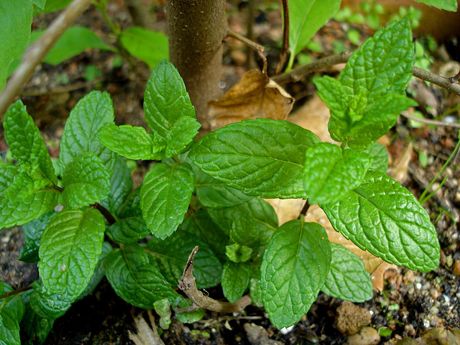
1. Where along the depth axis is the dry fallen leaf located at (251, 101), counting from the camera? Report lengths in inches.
Around 10.6 inches.
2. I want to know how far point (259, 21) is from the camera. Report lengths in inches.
Around 14.0 inches.
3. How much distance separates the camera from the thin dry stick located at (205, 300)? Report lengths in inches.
Around 8.5 inches.
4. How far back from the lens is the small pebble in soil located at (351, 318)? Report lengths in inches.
Around 9.4 inches.
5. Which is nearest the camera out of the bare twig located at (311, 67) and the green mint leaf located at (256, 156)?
The green mint leaf.
